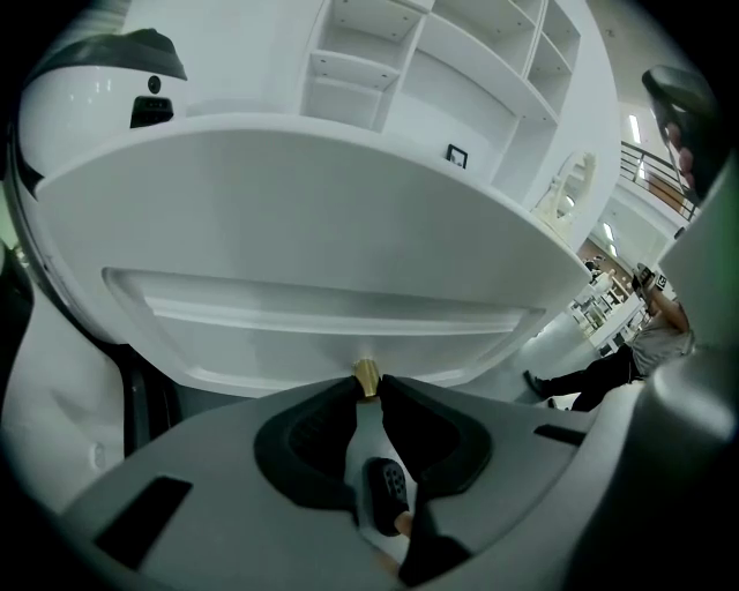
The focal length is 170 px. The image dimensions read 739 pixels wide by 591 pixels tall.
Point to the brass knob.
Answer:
(366, 373)

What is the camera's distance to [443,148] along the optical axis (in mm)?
646

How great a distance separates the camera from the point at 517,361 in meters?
1.033

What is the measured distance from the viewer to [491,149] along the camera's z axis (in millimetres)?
647
